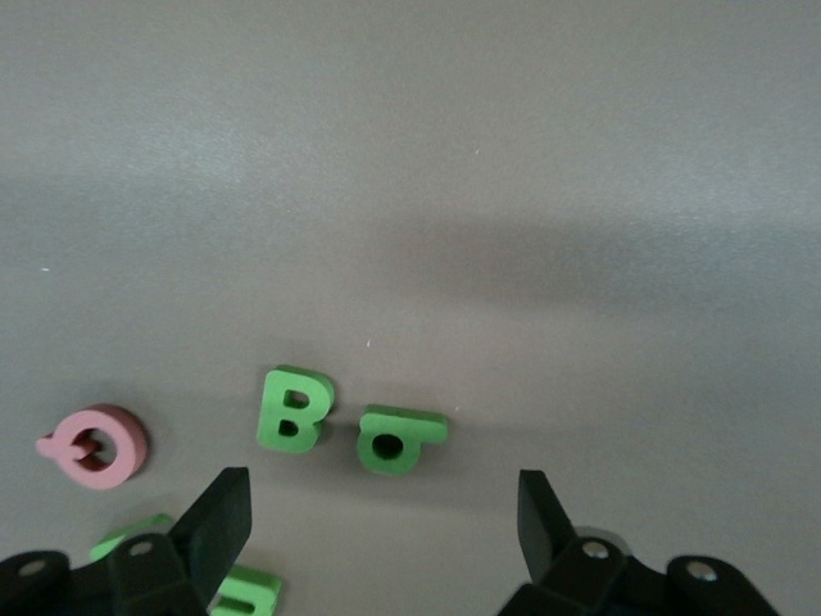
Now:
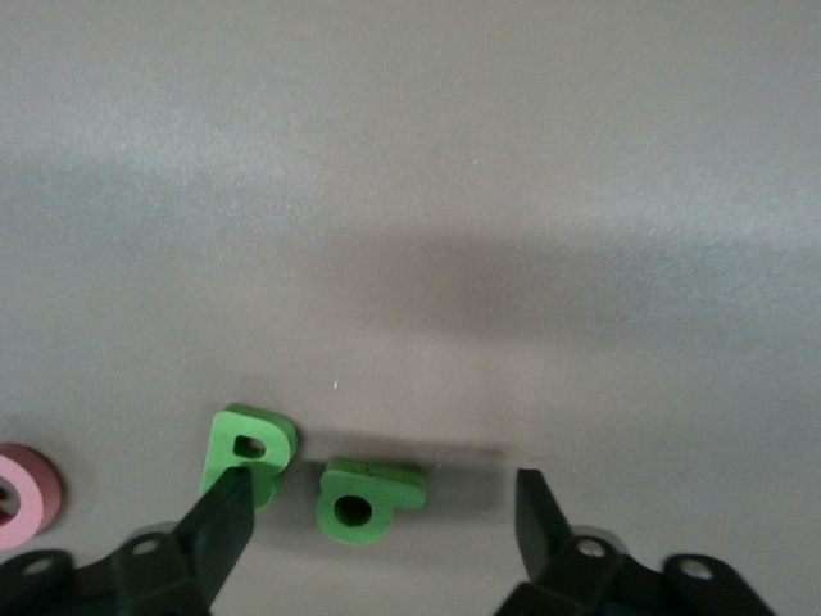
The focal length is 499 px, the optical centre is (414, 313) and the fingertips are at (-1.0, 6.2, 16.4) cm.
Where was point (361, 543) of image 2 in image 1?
[395, 473]
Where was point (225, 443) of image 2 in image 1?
[276, 396]
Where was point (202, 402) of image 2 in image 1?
[257, 363]
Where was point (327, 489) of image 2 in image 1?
[365, 429]
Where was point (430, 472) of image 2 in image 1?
[451, 412]
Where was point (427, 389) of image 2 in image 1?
[446, 344]
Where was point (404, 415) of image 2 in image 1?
[427, 366]
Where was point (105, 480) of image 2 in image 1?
[182, 432]
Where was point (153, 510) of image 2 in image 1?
[221, 456]
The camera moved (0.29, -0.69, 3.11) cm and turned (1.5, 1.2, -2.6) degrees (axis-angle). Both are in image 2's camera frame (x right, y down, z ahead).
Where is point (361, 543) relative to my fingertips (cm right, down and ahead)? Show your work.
Match in image 1: (395, 473)
Lens distortion: small
With the camera's turn undone = (395, 473) rotated by (-1.5, -1.2, 2.6) degrees = (377, 486)
Parallax in y = 486 - 543 = -57 px
Pixels from centre = 486 - 313 = 173 px
Depth = (focal length * move down - pixels from centre * move ahead) / parallax = (499 * (-0.69) - 173 * 3.11) / (-57) = (-344.31 - 538.03) / (-57) = -882.34 / (-57) = 15.5 cm
Right of the camera = (x - centre x) * depth / focal length = (361 - 414) * 15.5 / 499 = -1.6 cm
Down from the camera = (y - centre y) * depth / focal length = (543 - 313) * 15.5 / 499 = 7.1 cm
Offset = (right, down, depth) - fingertips = (-1.6, 7.1, 15.5) - (-1.0, 6.2, 16.4) = (-0.6, 0.9, -0.9) cm
Is that point where the fingertips would close? yes
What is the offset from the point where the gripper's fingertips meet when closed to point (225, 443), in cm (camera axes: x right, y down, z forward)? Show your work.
Match in image 1: (276, 396)
Lens distortion: small
With the camera's turn undone = (276, 396) rotated by (-1.5, -1.2, 2.6) degrees = (260, 403)
Parallax in y = 403 - 443 = -40 px
Pixels from centre = 403 - 313 = 90 px
Depth = (focal length * move down - pixels from centre * move ahead) / parallax = (499 * (-0.69) - 90 * 3.11) / (-40) = (-344.31 - 279.9) / (-40) = -624.21 / (-40) = 15.6 cm
Right of the camera = (x - centre x) * depth / focal length = (225 - 414) * 15.6 / 499 = -5.9 cm
Down from the camera = (y - centre y) * depth / focal length = (443 - 313) * 15.6 / 499 = 4.1 cm
Offset = (right, down, depth) - fingertips = (-5.9, 4.1, 15.6) - (-1.0, 6.2, 16.4) = (-4.9, -2.1, -0.8) cm
Is that point where the fingertips would close? no
